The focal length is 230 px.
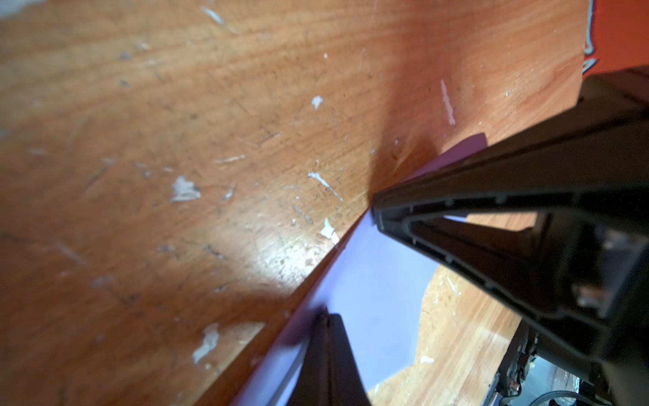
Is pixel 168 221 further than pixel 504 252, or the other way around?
pixel 504 252

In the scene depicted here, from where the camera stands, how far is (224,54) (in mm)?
64

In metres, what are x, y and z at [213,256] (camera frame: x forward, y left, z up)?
(0.069, 0.035, -0.017)

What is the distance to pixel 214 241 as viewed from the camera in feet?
0.23

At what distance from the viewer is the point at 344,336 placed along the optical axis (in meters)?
0.08

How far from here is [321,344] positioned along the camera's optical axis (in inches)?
2.99

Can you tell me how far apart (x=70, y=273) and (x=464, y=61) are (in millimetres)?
192

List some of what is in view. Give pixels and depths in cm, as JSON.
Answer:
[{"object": "purple paper", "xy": [371, 288], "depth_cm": 11.3}]

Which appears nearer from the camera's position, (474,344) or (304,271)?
(304,271)

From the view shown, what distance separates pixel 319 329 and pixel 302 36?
3.80 inches

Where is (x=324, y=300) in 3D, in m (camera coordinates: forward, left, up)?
(0.096, 0.001, -0.041)

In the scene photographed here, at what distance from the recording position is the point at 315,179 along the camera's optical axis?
0.286ft

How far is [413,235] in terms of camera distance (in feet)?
0.32

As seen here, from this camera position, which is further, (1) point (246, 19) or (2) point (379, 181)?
(2) point (379, 181)

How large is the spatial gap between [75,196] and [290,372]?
87 millimetres

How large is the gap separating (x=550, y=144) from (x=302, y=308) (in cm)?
9.9

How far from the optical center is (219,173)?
0.221ft

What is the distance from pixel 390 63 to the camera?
0.335ft
